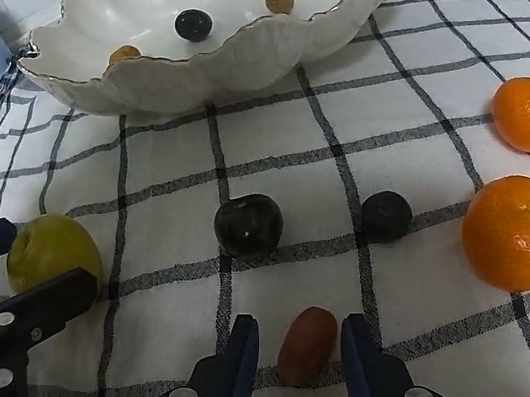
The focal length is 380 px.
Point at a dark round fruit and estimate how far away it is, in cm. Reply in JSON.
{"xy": [247, 223], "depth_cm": 15.0}
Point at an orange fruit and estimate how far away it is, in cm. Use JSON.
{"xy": [514, 225], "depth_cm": 11.9}
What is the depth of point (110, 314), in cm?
15.6
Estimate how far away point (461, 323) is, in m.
0.13
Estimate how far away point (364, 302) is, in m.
0.14
